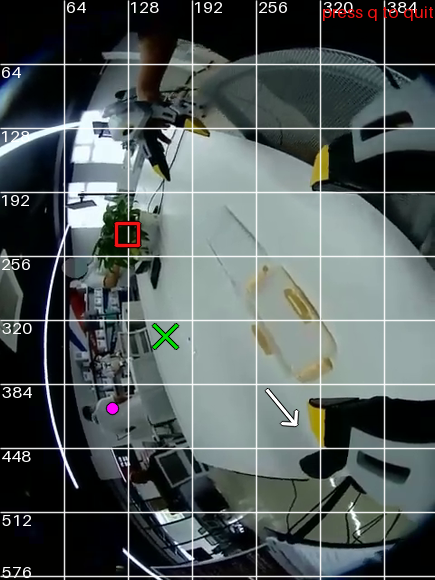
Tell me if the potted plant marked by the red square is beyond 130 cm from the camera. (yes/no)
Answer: no
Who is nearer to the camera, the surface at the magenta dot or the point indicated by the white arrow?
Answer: The point indicated by the white arrow, by the look of it.
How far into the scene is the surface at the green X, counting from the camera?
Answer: Close to 85.9 cm.
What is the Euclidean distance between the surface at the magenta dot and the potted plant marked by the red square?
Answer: About 233.8 cm.
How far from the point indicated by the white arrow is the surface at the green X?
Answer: Roughly 71.0 cm in a straight line.
